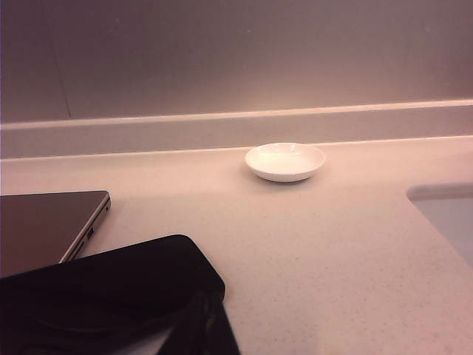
[request] How far is the small white shallow dish near (x=284, y=160) from the end effector fingertips? No need to be exact.
[reply] 364mm
